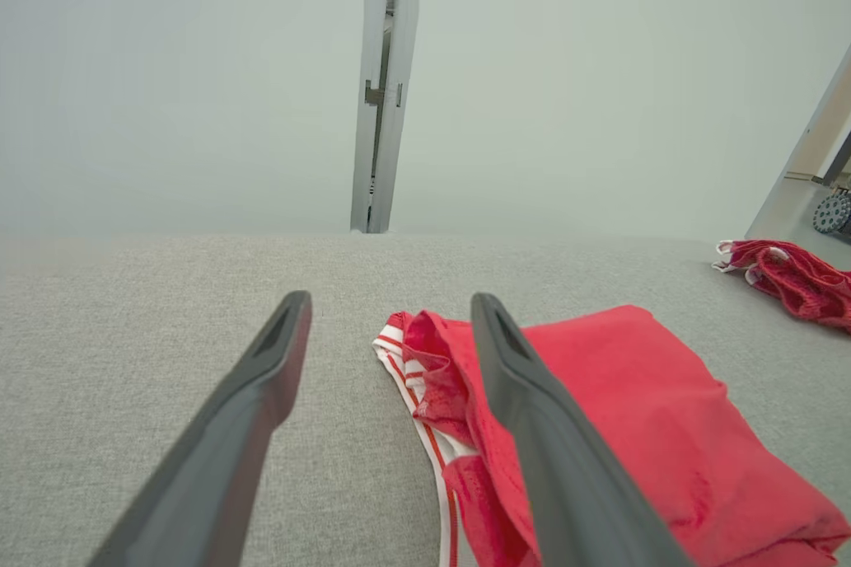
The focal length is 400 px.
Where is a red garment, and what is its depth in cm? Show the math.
Position in the image: (823, 293)
Edge pixels: (802, 318), (823, 261)
Apparent size = √((823 - 802)² + (318 - 261)²) = 61 px
Real size ≈ 6.0 cm
Depth = focal length × real size / apparent size = 400 × 6.0 / 61 = 39.3 cm
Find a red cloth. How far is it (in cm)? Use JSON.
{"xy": [757, 526], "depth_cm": 16.2}
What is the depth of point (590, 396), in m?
0.20
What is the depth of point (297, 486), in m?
0.20
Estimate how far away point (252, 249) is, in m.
0.40
